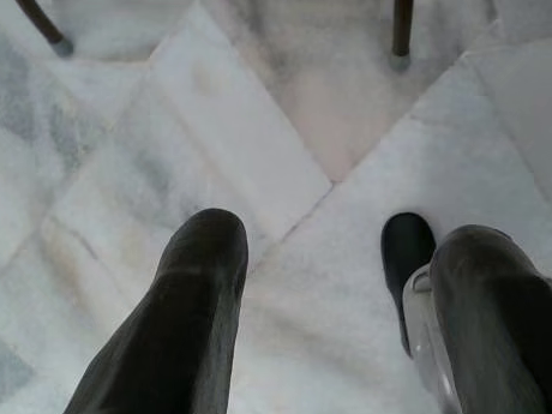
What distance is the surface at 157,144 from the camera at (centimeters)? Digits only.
68.7
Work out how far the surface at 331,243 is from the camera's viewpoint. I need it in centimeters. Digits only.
65.6
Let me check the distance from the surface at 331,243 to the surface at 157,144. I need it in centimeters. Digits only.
27.5
